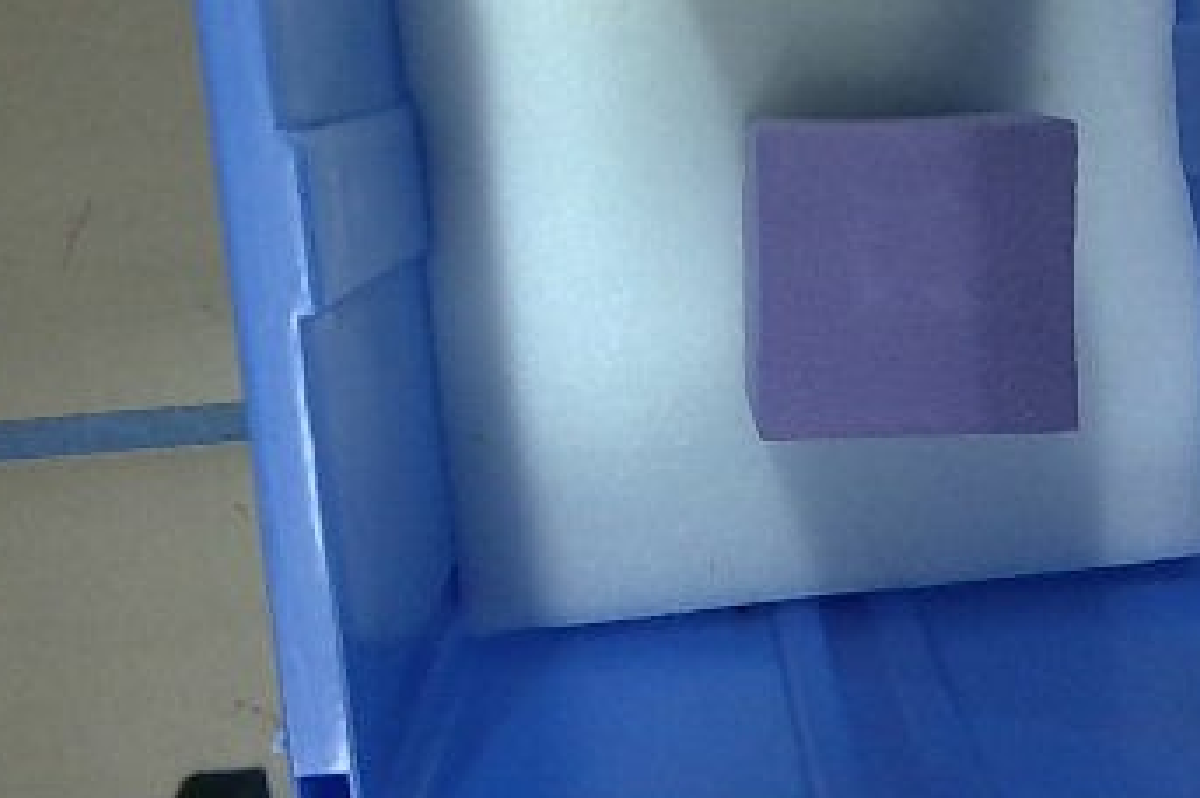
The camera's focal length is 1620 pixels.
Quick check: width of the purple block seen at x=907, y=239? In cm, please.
~6.0 centimetres
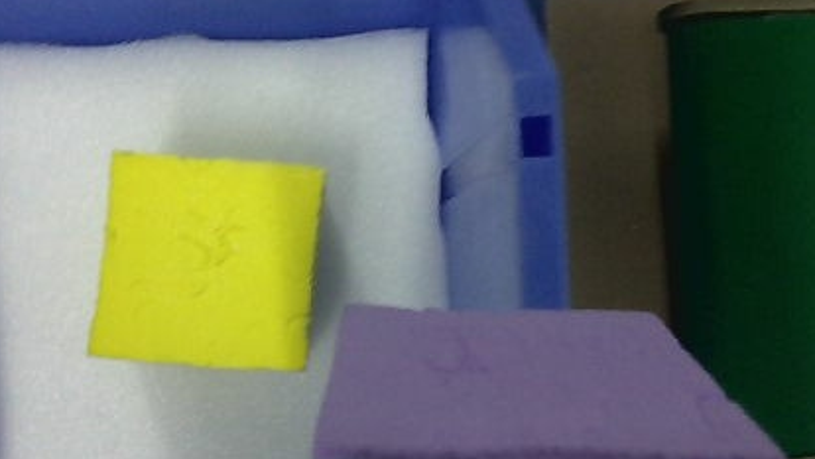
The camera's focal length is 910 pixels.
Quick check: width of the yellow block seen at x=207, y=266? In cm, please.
~6.0 centimetres
